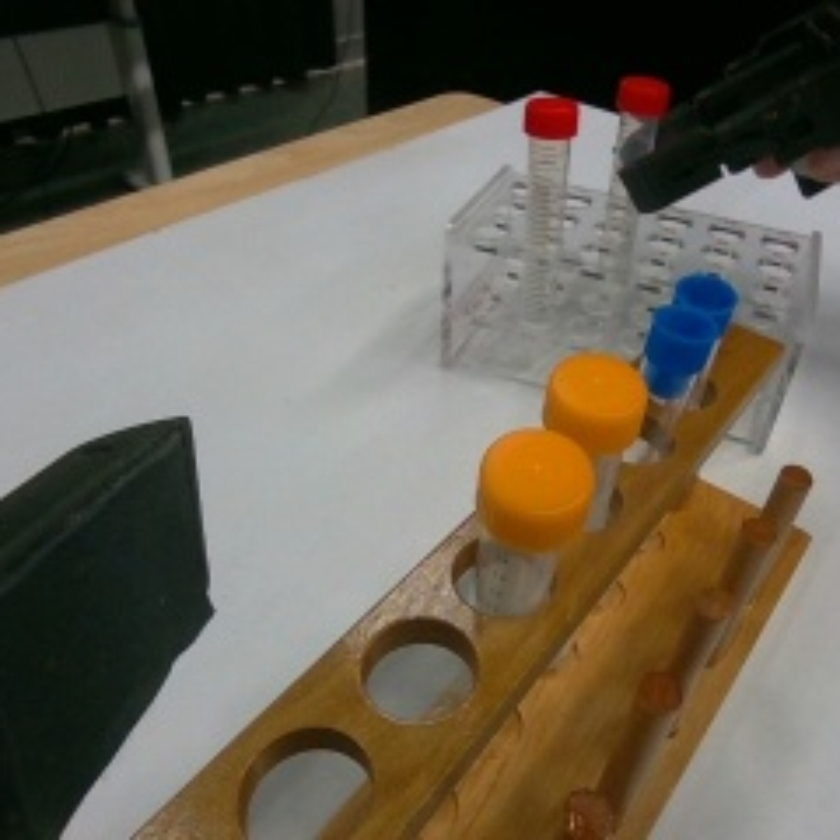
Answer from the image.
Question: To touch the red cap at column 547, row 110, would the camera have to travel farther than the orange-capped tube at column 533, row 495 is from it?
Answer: yes

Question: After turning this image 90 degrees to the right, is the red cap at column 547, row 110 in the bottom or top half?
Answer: bottom

